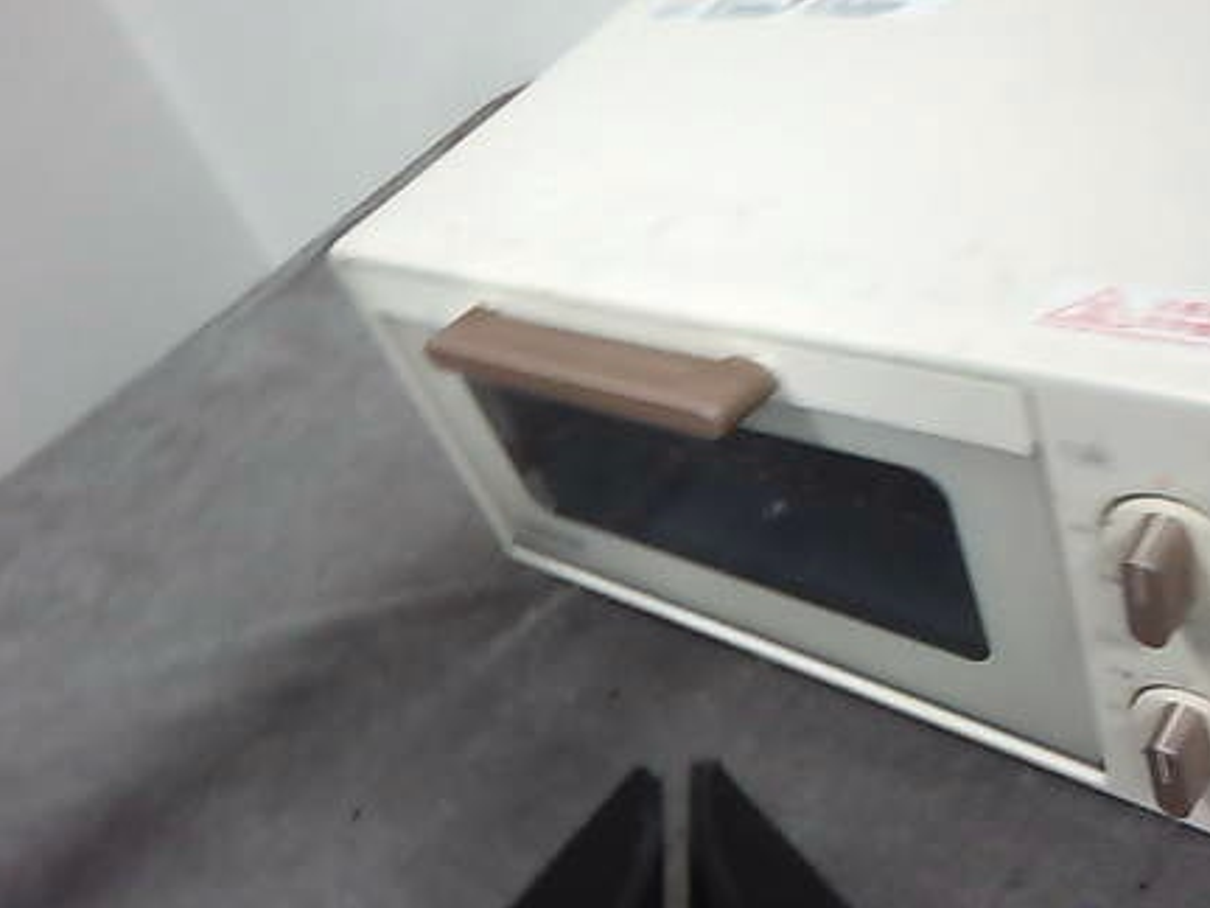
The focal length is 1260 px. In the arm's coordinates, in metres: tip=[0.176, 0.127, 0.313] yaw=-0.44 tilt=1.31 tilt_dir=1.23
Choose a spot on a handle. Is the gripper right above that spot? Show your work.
Handle: pixel (682, 393)
Spot straight below the gripper: below the picture
Gap right in the picture ≈ -0.030 m
Gap up in the picture ≈ 0.229 m
Picture right, in the arm's axes = (cos(yaw), sin(yaw)) = (cos(-0.44), sin(-0.44)) = (0.905, -0.426)
Picture up, in the arm's axes = (-sin(yaw), cos(yaw)) = (0.426, 0.905)
Move = gap right × picture right + gap up × picture up = -0.030 × (0.905, -0.426) + 0.229 × (0.426, 0.905) = (0.070, 0.220) m
Goal = tip + move = (0.176, 0.127) + (0.070, 0.220) = (0.246, 0.347) m
Length of the move = √(0.070² + 0.220²) = 0.231 m
Lined up (within 0.02 m)? 0.231 ≥ 0.02, so no
